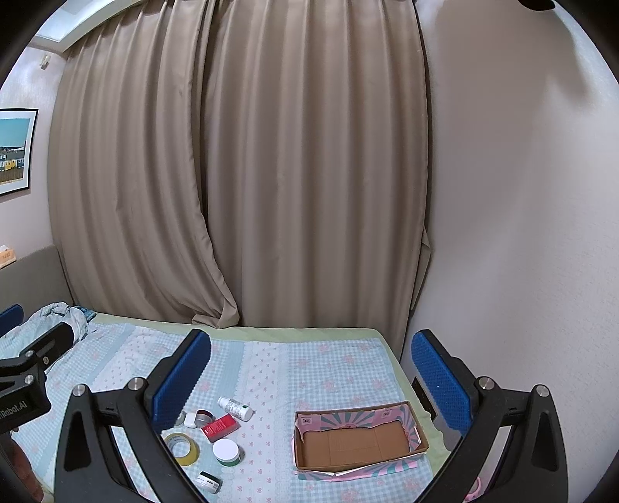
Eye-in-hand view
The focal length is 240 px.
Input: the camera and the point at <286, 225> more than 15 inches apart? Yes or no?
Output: Yes
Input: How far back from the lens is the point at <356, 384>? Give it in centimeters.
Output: 75.7
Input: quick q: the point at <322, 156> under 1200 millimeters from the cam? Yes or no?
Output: Yes
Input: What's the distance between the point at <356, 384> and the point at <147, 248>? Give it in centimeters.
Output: 106.9
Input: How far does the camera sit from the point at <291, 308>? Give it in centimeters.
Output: 107.7
